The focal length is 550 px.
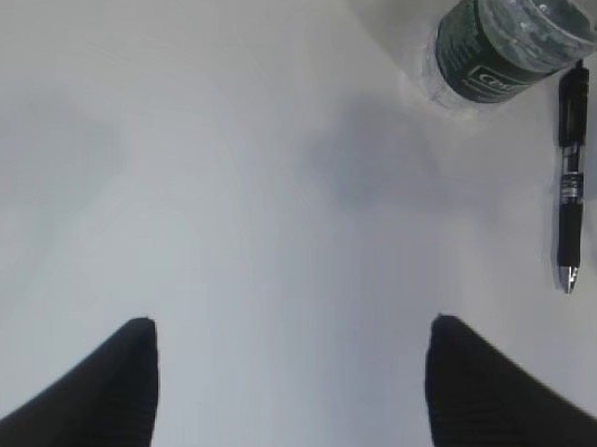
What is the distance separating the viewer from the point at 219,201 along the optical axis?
320 millimetres

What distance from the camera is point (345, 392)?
1.059 ft

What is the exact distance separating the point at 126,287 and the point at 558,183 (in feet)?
0.879

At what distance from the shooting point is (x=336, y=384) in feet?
1.058

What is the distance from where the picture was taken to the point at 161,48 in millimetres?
321

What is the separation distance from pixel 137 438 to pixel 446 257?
26.1 cm

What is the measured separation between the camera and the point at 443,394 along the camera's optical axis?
0.110 m

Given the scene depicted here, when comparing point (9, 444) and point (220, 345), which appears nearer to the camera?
point (9, 444)

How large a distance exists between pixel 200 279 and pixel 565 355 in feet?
0.735

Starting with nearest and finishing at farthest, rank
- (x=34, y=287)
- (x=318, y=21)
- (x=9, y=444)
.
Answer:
1. (x=9, y=444)
2. (x=34, y=287)
3. (x=318, y=21)

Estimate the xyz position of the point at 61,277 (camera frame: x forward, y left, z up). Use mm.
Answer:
(306, 132, -30)

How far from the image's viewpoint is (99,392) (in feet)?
0.287

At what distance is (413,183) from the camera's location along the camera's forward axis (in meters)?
0.336

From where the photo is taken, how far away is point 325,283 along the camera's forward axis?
325mm

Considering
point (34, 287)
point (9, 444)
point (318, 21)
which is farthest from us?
point (318, 21)

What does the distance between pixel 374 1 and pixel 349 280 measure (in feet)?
0.564

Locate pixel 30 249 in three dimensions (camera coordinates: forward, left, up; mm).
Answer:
(304, 148, -14)

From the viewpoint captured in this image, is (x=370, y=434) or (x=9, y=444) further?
(x=370, y=434)

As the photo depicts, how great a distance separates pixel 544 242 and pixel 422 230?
77 mm

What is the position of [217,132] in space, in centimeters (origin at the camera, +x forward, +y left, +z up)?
(32.2, 4.8, 5.3)

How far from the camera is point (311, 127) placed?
1.083 feet

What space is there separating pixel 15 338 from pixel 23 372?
1.9 centimetres

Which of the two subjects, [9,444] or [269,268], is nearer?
[9,444]
